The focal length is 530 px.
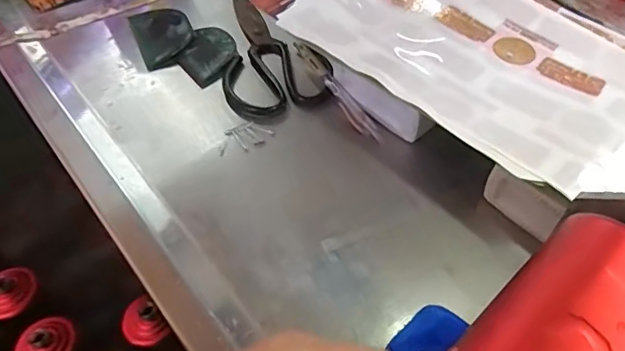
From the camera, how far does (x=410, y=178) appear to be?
1.510 ft

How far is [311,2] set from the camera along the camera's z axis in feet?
1.659

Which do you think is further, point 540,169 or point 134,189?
point 134,189

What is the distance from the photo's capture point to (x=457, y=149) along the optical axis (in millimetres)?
471

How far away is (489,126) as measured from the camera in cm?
40.6

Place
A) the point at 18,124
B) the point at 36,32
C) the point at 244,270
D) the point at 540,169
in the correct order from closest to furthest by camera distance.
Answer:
the point at 540,169, the point at 244,270, the point at 36,32, the point at 18,124

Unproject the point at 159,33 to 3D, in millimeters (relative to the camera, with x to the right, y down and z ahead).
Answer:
(-155, -149, 566)

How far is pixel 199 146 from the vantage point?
0.478 metres

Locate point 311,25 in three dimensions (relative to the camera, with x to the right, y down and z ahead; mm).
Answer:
(1, -143, 497)

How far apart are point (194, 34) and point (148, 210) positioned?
0.210 m

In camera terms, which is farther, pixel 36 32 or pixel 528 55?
pixel 36 32

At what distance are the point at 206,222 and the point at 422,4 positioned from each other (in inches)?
11.75

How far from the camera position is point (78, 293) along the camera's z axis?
1.026 meters

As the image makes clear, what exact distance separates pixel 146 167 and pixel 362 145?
0.596 feet

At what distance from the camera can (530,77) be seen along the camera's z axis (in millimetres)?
448

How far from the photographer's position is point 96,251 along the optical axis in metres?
1.050

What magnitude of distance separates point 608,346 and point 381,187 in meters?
0.248

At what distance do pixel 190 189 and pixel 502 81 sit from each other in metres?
0.283

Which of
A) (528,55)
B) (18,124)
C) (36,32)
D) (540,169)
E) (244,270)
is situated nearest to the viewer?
(540,169)

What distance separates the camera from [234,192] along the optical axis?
17.66 inches

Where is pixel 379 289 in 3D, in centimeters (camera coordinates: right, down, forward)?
(5.3, 8.6, 40.5)

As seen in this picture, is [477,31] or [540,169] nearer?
[540,169]

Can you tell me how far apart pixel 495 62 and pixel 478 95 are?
0.182 ft
